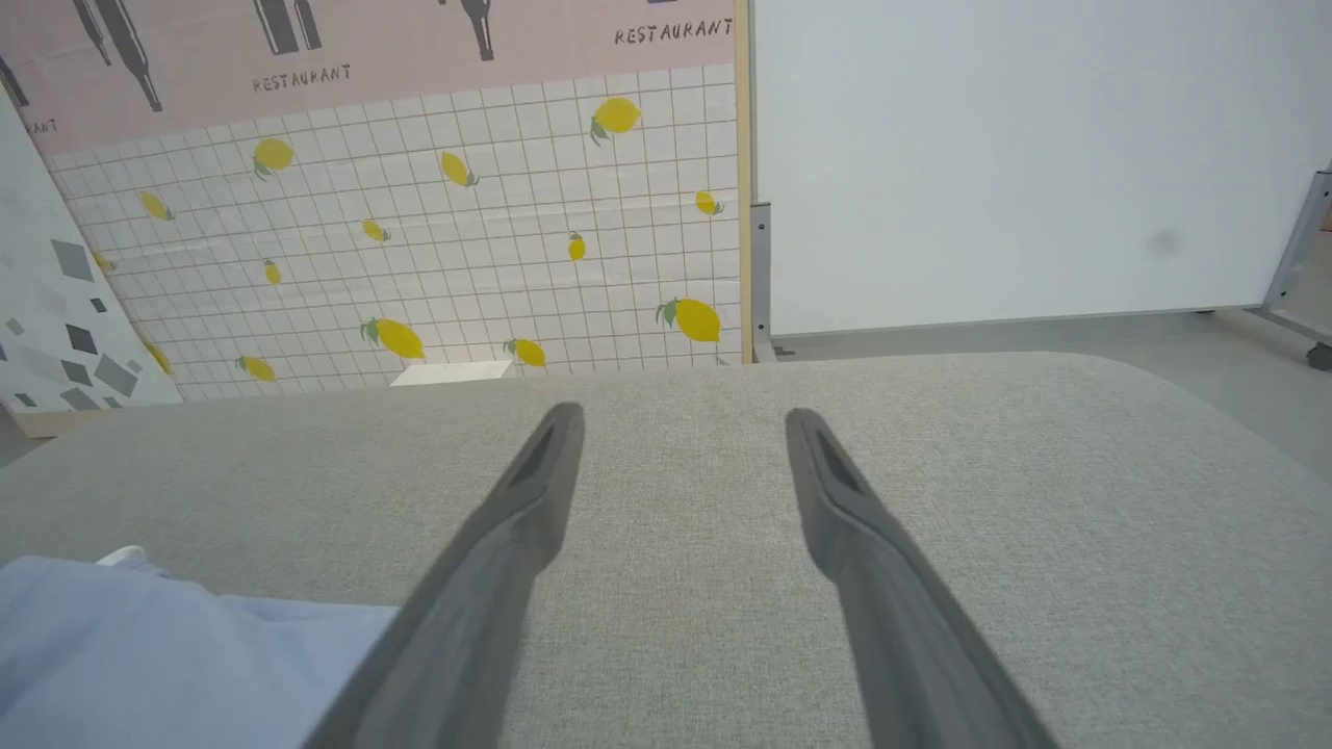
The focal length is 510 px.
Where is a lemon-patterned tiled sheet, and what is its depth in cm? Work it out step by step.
Pixel: (483, 225)
Edge pixels: (390, 101), (407, 365)
Apparent size = sqrt((407 - 390)^2 + (365 - 101)^2) = 265 px
True size ≈ 46.0 cm
Distance = focal length * true size / apparent size = 510 * 46.0 / 265 = 88.5 cm
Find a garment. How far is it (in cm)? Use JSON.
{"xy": [150, 662], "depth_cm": 22.4}
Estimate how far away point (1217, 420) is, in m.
0.338
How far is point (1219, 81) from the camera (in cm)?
82.1
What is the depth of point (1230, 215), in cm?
92.1
